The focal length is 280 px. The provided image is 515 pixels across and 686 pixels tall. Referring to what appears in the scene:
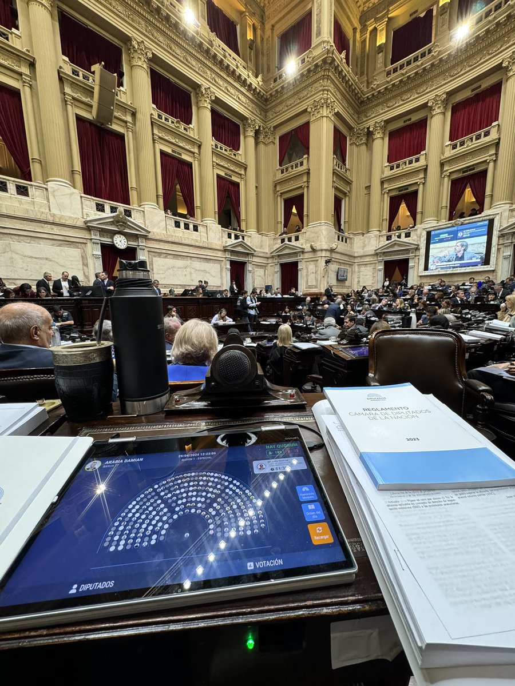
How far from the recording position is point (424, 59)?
11461mm

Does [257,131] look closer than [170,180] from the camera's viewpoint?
No

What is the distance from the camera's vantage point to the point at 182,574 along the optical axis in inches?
13.9

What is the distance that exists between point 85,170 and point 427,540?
1087 cm

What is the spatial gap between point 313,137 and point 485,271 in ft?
28.5

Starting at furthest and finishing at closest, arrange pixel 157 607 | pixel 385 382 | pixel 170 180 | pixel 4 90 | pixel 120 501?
1. pixel 170 180
2. pixel 4 90
3. pixel 385 382
4. pixel 120 501
5. pixel 157 607

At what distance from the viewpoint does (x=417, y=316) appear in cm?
669

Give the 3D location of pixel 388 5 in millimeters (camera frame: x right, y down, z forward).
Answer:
(6024, -15499, 12797)

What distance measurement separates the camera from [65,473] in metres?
0.50

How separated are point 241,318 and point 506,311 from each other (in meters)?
5.80

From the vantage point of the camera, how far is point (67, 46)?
311 inches

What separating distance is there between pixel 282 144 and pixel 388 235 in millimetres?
6594

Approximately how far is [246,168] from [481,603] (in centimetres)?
1492

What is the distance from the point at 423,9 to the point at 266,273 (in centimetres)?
1307

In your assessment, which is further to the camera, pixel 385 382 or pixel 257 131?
pixel 257 131

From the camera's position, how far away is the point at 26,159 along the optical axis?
7.37 metres

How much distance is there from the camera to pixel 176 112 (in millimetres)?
10188

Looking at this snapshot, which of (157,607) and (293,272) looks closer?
(157,607)

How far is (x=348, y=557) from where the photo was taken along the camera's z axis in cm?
37

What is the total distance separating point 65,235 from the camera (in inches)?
299

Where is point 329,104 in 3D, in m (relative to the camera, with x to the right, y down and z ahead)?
(2.91, -9.68, 11.30)

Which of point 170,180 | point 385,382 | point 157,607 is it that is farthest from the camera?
point 170,180

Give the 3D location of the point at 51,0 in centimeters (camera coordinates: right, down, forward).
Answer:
(-533, -889, 723)
